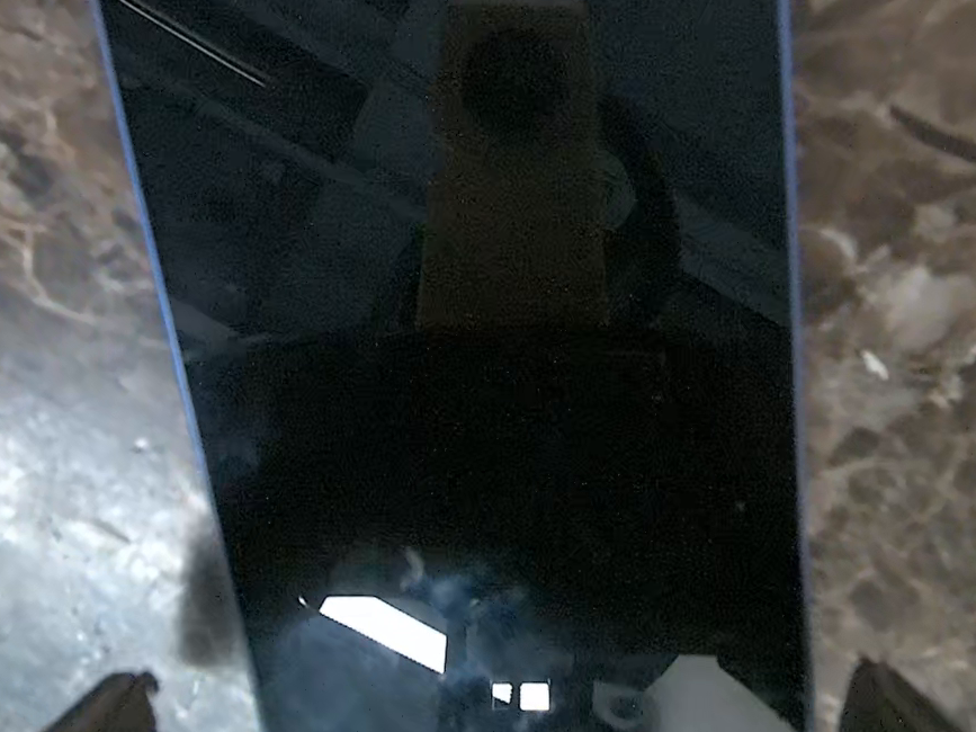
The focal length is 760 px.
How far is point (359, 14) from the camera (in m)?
0.086
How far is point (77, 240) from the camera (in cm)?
9.2
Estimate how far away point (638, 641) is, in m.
0.103
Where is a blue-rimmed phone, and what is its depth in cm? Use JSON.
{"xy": [446, 196], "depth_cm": 9.1}
